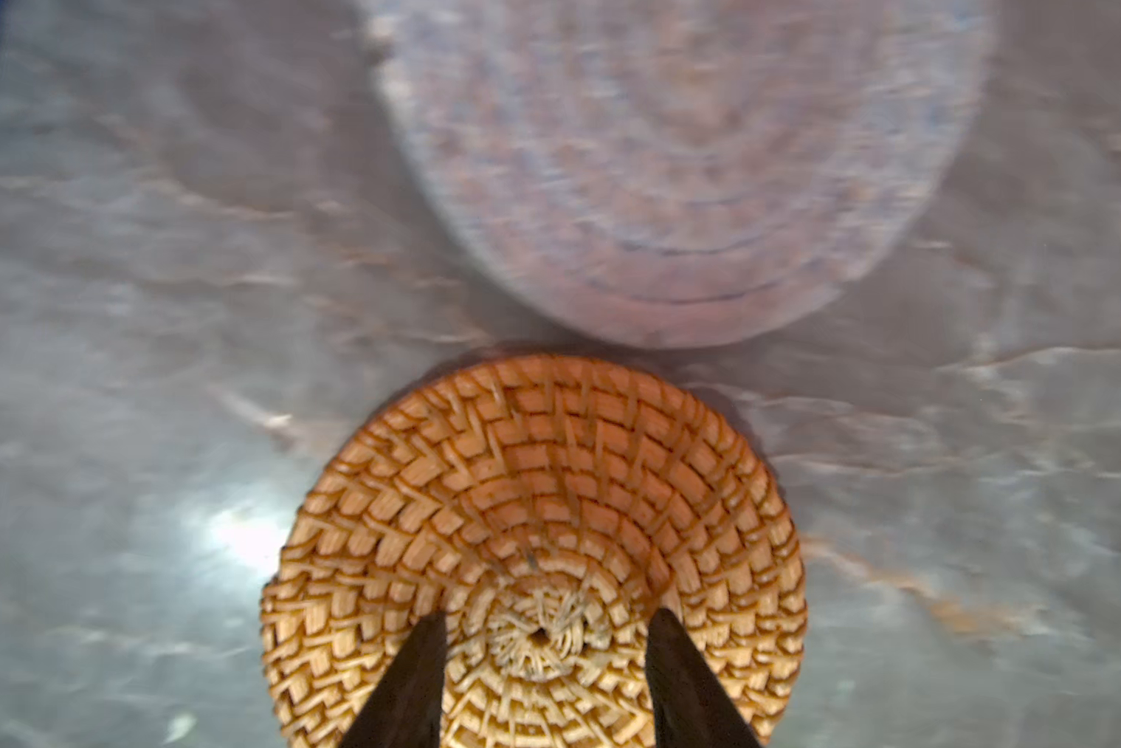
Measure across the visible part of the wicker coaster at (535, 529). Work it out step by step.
True size ≈ 10.3 cm
Opposite edges: (274, 577), (805, 577)
Size in pixels = 805 − 274 = 531 px
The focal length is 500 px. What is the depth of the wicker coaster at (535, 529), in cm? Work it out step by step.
Distance from the camera = focal length × true size ÷ size in pixels = 500 × 10.3 ÷ 531 = 9.7 cm
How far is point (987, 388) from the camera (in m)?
0.104
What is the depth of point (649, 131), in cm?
8.5
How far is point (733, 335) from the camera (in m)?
0.098
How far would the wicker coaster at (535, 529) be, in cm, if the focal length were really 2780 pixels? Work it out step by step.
Distance from the camera = focal length × true size ÷ size in pixels = 2780 × 10.3 ÷ 531 = 53.9 cm
